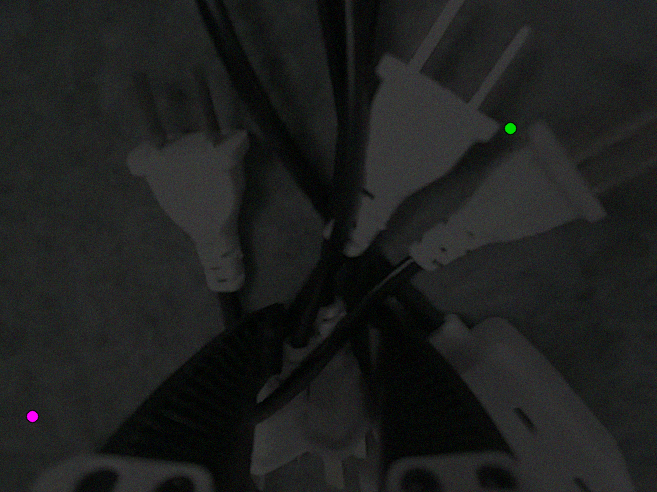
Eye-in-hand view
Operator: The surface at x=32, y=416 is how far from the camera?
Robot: 16.3 cm
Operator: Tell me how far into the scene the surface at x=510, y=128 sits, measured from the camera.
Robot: 10.1 cm
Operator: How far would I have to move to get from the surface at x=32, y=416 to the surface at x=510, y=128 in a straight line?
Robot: 18.0 cm
